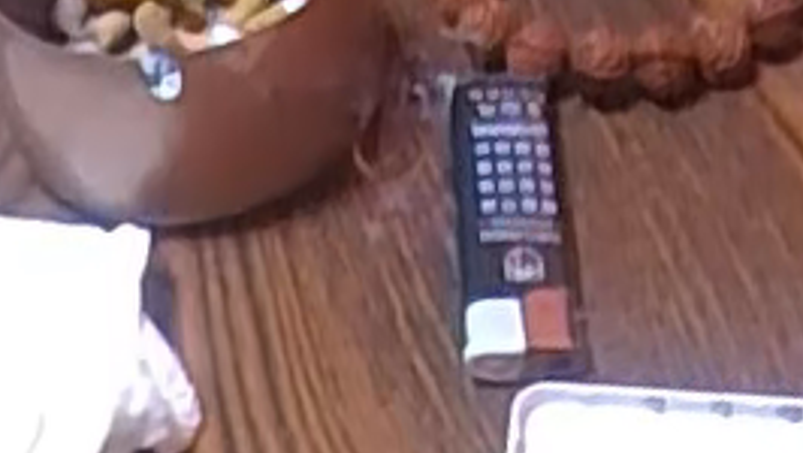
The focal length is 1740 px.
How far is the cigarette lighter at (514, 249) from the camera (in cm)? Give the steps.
Opposite edges: (505, 76), (523, 383)
True span ≈ 6.5 cm
Span in the image = √((523 - 505)² + (383 - 76)²) = 308 px
Depth = focal length · true span / span in the image = 1740 · 6.5 / 308 = 36.7 cm
